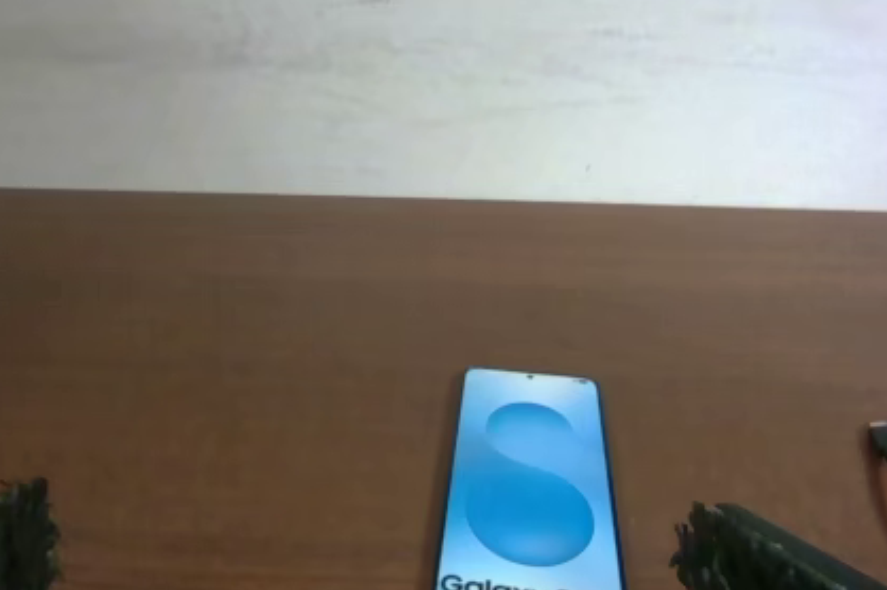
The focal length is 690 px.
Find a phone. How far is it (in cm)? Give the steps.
Position in the image: (529, 554)
Edges: (448, 493), (616, 516)
Span in the image = √((616 − 448)² + (516 − 493)²) = 170 px
Physical span ≈ 7.5 cm
Distance from the camera = focal length × physical span / span in the image = 690 × 7.5 / 170 = 30.4 cm
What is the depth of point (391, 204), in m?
0.618
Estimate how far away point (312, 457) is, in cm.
34.7
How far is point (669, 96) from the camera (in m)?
0.569
